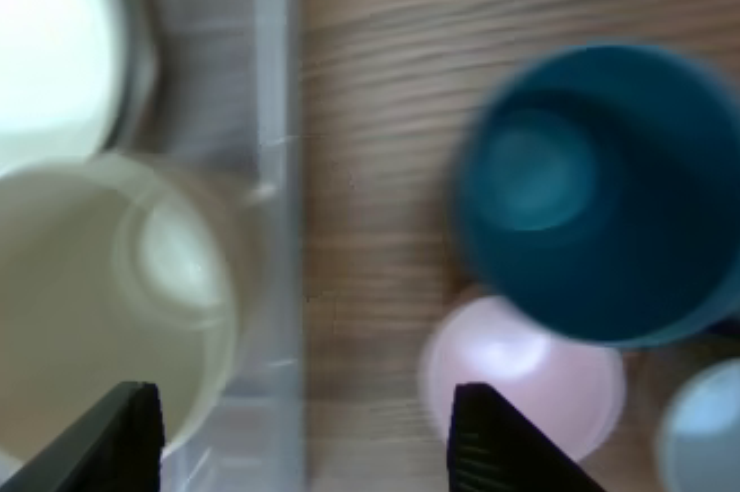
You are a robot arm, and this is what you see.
(1) how much to nudge the hand left or right for the pink cup @ (556, 375)
(in cm) No need to be exact. Use signs: + is left.
Solution: -12
(2) What distance lies between the blue cup @ (621, 152) and the tips of the gripper? (in cm) No need to be exact.
Solution: 29
(3) Looking down the gripper's axis, how far ahead of the tips is the pink cup @ (556, 375)? (in cm) No need to be exact.
Solution: 19
